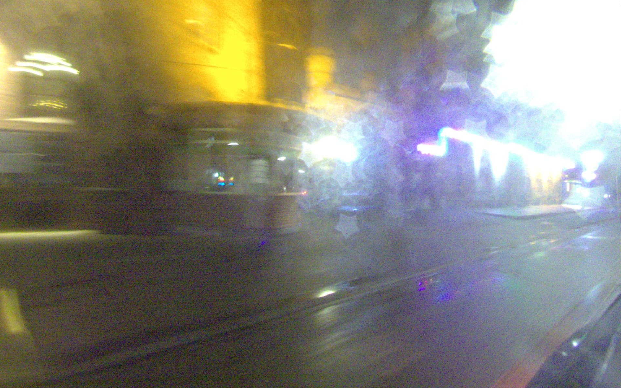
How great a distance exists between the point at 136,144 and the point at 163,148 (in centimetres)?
81

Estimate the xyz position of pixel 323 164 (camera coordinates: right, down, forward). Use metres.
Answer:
(0.62, -1.35, 15.14)

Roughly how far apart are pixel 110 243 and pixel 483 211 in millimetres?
18491

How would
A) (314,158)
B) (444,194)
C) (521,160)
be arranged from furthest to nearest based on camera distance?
1. (521,160)
2. (444,194)
3. (314,158)

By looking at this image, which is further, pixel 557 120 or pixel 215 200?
pixel 557 120

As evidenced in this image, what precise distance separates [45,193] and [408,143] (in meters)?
16.5

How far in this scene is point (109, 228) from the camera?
8162 mm

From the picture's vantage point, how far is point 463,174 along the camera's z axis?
22.0m

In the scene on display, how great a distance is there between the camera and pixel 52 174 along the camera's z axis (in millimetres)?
8190

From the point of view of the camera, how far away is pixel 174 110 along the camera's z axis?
768cm

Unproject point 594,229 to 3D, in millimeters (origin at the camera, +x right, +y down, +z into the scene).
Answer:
(11959, 1444, 13784)

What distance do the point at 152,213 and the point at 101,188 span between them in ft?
4.41

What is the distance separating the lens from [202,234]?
867 cm

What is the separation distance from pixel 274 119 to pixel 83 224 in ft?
18.7

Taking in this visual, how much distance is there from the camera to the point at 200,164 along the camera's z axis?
33.3ft

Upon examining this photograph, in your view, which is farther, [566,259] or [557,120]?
[557,120]

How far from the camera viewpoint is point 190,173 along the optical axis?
9790mm

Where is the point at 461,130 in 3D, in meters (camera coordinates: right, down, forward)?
(9.97, -4.04, 21.37)

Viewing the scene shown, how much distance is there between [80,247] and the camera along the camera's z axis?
693cm

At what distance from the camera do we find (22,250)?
6.60 m

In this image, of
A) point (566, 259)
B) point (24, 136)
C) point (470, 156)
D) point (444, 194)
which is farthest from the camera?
point (470, 156)

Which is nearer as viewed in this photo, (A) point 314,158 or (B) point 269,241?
(B) point 269,241

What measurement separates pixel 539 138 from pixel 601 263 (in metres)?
31.8
